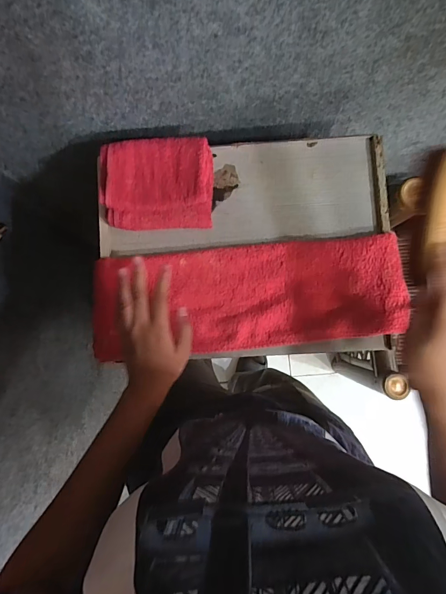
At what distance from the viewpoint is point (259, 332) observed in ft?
1.540

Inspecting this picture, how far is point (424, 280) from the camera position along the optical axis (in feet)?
1.192

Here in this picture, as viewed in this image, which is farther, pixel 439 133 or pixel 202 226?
pixel 439 133

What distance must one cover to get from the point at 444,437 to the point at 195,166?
16.47 inches

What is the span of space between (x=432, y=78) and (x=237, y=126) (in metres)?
0.260

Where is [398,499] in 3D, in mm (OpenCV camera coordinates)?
(113, 130, 227)

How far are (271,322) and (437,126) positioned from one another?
1.418 ft

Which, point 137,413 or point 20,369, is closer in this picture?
point 137,413

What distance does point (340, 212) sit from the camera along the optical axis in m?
0.486

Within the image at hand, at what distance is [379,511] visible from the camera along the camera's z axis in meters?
0.220

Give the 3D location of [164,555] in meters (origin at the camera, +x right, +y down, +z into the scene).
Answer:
(-0.034, 0.148, 0.202)

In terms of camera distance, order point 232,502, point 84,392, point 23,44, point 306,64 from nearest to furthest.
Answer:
point 232,502 → point 23,44 → point 306,64 → point 84,392

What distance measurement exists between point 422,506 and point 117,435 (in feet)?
0.955

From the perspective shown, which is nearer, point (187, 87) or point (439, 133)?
point (187, 87)

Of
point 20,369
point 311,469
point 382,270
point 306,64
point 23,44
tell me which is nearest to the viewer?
point 311,469

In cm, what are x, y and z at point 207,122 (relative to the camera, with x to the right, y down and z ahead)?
(-2.2, -25.1, 50.3)

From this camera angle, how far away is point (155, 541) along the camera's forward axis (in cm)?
20.8

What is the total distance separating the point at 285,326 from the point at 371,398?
93.3cm

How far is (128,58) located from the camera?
0.372 metres

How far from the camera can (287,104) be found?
1.566ft

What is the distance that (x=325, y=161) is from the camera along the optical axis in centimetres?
48.8

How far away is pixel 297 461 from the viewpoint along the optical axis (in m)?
0.281

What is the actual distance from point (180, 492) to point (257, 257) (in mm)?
311
